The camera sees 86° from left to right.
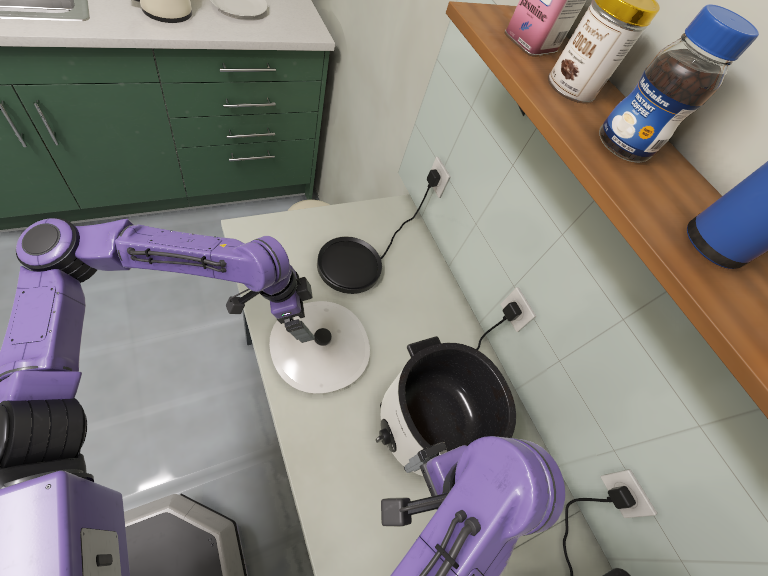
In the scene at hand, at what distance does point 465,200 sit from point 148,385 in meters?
1.402

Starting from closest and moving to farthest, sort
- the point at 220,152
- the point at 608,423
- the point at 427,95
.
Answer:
1. the point at 608,423
2. the point at 427,95
3. the point at 220,152

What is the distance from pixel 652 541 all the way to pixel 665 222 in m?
0.657

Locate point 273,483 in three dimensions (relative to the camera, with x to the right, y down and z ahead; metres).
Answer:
(-0.414, 0.733, 1.541)

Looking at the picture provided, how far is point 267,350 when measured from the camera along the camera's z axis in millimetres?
977

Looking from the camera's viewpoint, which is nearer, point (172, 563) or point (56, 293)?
point (56, 293)

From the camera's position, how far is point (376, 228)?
125.7 centimetres

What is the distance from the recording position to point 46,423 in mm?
552

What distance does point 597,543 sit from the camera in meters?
0.919

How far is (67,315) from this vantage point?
633mm

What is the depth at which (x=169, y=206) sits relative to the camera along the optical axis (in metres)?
2.041

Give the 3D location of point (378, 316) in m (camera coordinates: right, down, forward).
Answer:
(-0.015, 0.076, 1.096)

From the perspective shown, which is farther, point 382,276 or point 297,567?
point 297,567

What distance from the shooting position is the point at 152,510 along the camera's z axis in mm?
1223

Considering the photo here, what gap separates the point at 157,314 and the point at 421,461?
5.373 feet

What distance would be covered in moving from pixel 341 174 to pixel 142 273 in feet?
3.312

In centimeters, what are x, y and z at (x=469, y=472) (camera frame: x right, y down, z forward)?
(7.5, 16.2, 36.0)

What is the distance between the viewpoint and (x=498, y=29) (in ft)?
2.240

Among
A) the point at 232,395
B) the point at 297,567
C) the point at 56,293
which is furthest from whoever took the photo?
the point at 232,395

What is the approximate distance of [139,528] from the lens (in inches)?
46.55

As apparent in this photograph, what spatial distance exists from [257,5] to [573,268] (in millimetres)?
1517

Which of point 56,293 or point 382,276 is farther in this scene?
point 382,276

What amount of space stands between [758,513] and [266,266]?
828 millimetres
